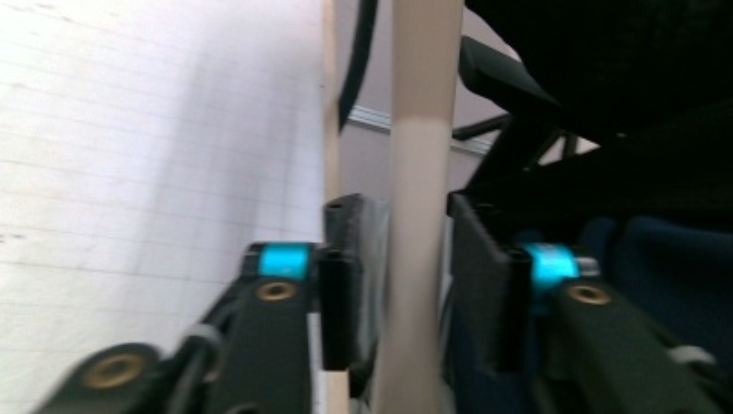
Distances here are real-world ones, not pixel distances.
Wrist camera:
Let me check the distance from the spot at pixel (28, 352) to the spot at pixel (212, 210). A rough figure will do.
105 mm
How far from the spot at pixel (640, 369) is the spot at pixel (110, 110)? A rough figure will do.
297 mm
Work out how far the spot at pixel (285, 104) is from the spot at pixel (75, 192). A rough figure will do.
156 mm
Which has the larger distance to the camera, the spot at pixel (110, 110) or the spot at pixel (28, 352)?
the spot at pixel (110, 110)
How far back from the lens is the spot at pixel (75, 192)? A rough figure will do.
213 mm
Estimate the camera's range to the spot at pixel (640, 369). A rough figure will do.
51 mm
